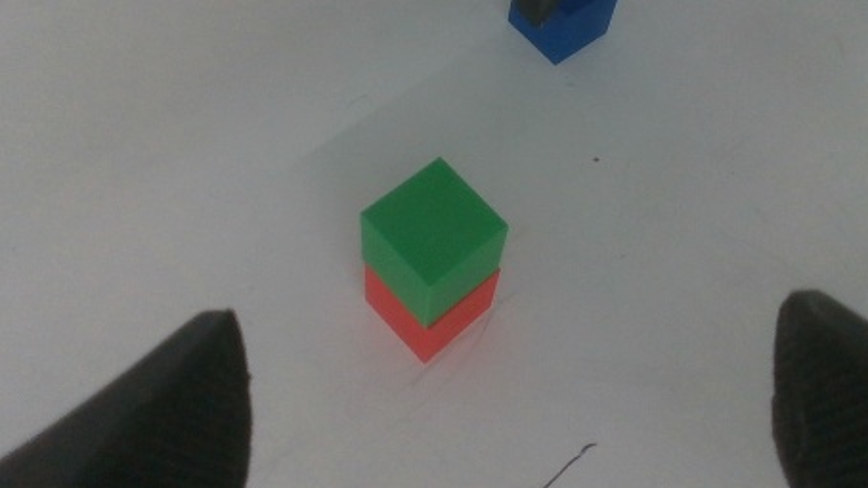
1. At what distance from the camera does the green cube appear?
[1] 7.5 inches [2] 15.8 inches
2
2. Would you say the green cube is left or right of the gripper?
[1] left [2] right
1
